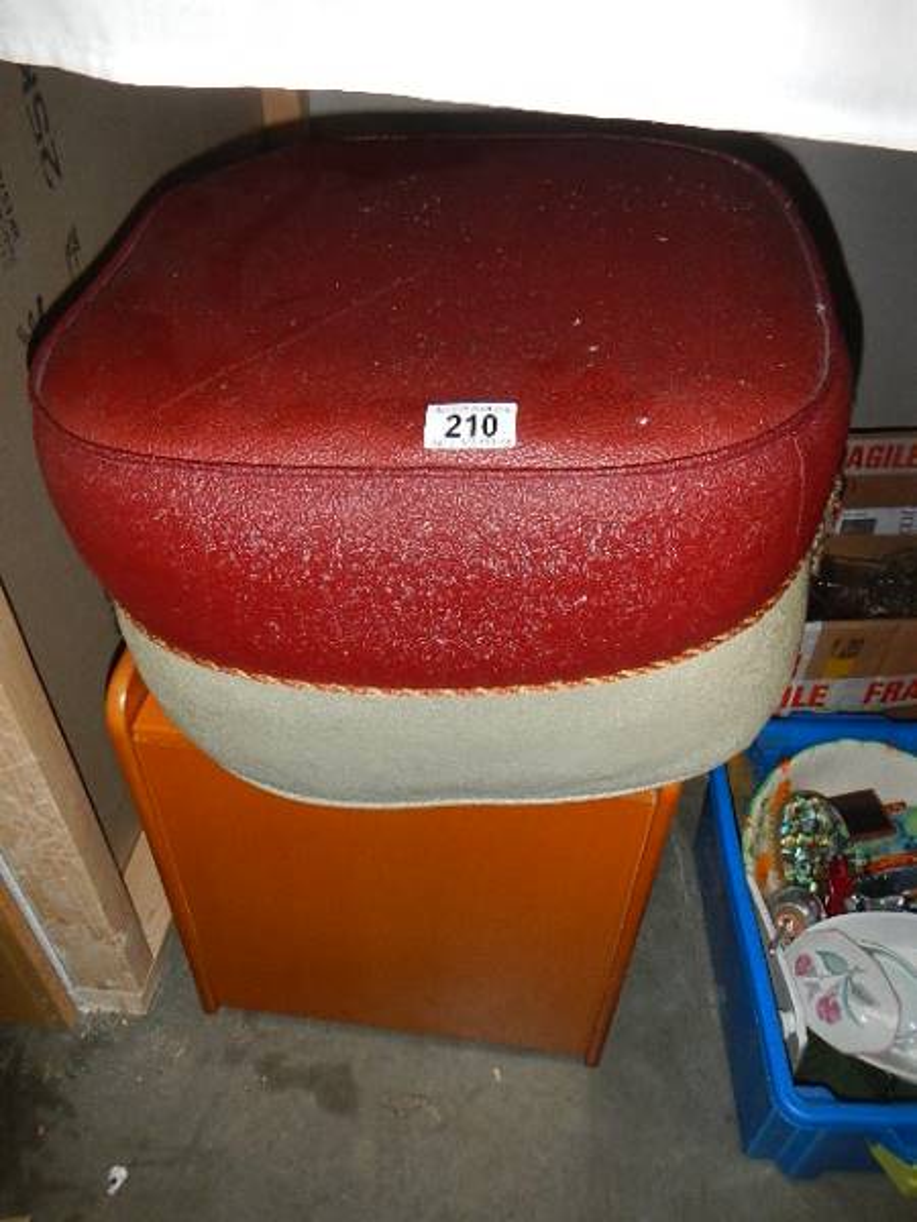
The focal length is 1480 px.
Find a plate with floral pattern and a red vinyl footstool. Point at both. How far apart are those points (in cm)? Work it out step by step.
Plate with floral pattern: pixel (844, 992), depth ≈ 130.9 cm
Red vinyl footstool: pixel (455, 461), depth ≈ 79.2 cm
Gap in the image plane ≈ 54.2 cm
Depth gap = 130.9 - 79.2 = 51.7 cm
Total distance = √(gap in the image plane² + depth gap²) = √(54.2² + 51.7²) = 74.9 cm
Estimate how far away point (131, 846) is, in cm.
139.1
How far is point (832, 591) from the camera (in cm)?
161.0
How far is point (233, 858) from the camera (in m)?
1.170
